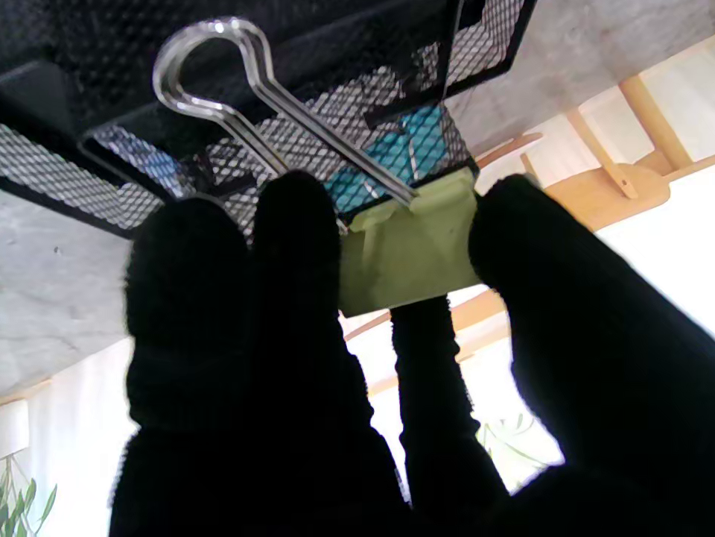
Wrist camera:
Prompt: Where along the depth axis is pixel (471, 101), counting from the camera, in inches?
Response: 11.5 in

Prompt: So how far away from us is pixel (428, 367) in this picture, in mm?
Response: 128 mm

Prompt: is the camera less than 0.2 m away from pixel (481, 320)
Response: No

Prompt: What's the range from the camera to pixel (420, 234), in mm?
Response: 110 mm

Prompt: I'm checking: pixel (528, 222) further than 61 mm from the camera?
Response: Yes

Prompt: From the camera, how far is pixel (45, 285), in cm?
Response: 30.7 cm

